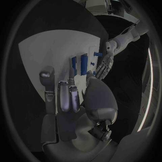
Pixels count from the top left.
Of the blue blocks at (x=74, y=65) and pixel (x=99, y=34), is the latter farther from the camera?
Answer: yes
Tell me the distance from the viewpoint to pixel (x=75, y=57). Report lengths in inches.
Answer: 6.5 inches
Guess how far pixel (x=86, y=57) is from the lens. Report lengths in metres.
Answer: 0.180 metres
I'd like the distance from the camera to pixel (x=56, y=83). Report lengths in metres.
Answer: 0.148 metres
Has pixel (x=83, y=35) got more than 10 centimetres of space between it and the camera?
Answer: yes
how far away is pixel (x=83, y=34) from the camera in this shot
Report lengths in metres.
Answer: 0.155 metres
